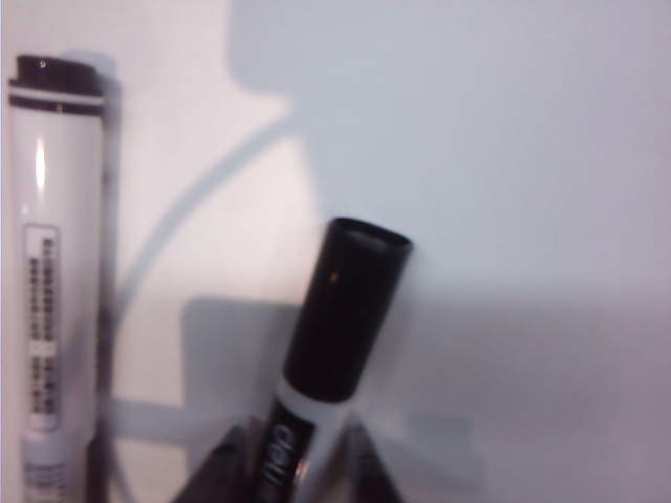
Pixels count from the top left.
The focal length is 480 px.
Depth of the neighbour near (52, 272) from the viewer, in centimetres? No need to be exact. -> 9
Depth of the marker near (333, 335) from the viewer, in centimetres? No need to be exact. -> 8
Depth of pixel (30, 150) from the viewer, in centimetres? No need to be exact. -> 8
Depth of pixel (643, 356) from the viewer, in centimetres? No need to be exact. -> 9
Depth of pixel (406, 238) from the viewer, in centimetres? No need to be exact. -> 9
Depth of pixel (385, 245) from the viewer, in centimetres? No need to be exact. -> 8
